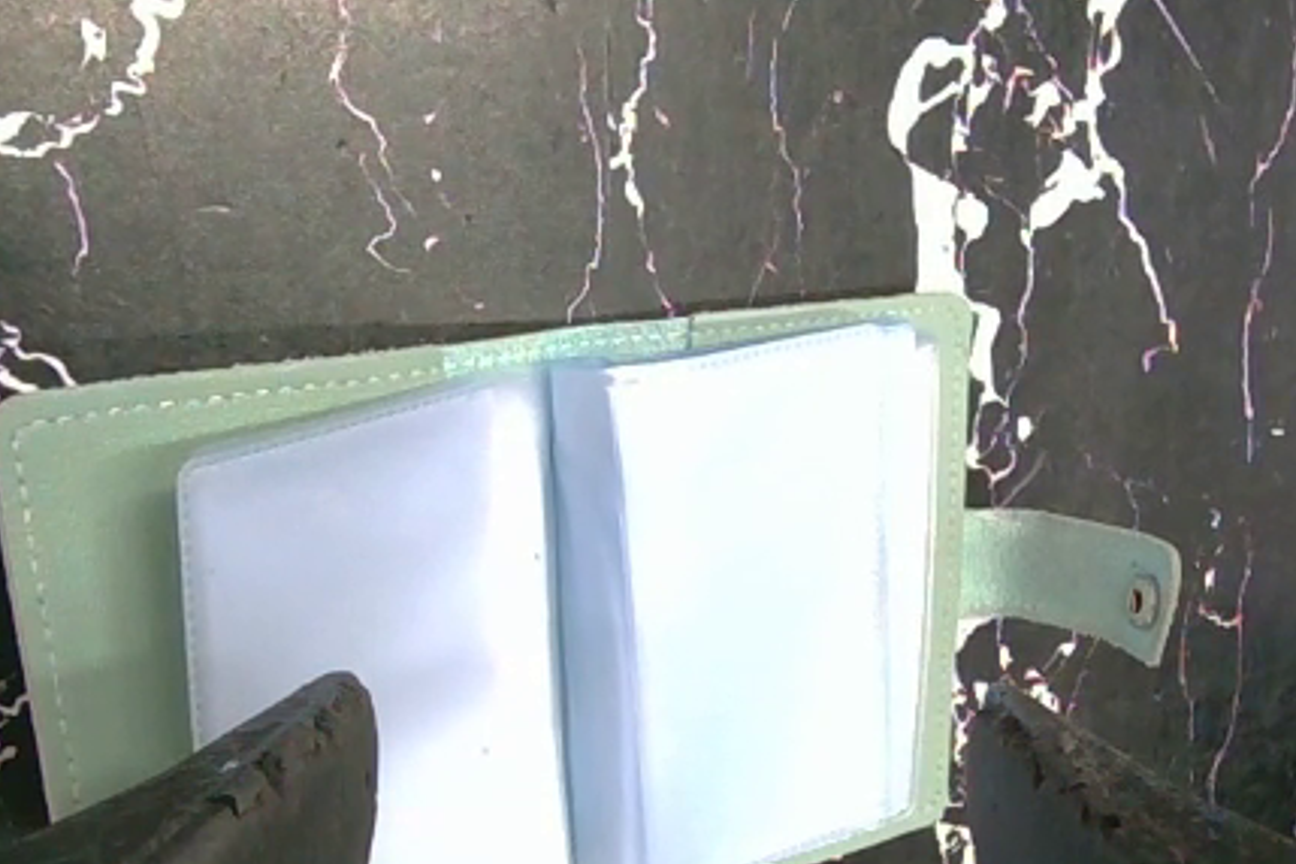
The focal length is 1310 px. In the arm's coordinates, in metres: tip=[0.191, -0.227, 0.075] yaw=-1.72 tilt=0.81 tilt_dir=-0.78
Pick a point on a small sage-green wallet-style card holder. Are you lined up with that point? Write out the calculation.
Small sage-green wallet-style card holder: pixel (617, 533)
Where the gripper would land if lowered straight down: (481, 596)
Error right in the picture ≈ 0.021 m
Error up in the picture ≈ 0.008 m
Picture right, in the arm's axes = (cos(yaw), sin(yaw)) = (cos(-1.72), sin(-1.72)) = (-0.149, -0.989)
Picture up, in the arm's axes = (-sin(yaw), cos(yaw)) = (0.989, -0.149)
Move = error right × picture right + error up × picture up = 0.021 × (-0.149, -0.989) + 0.008 × (0.989, -0.149) = (0.005, -0.022) m
Target = tip + move = (0.191, -0.227) + (0.005, -0.022) = (0.196, -0.249) m
Length of the move = √(0.005² + (-0.022)²) = 0.023 m
Lined up (within 0.02 m)? 0.023 ≥ 0.02, so no
